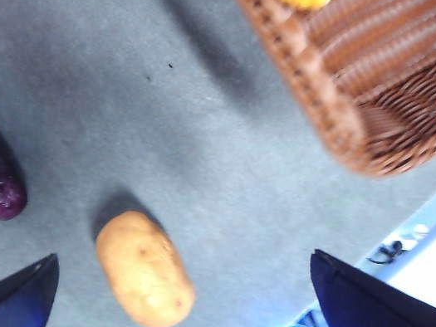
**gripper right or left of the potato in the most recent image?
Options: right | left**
right

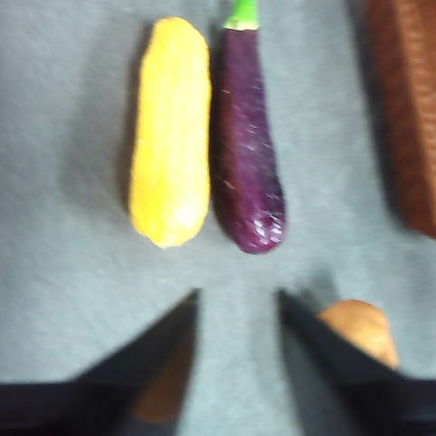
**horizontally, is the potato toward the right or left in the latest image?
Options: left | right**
right

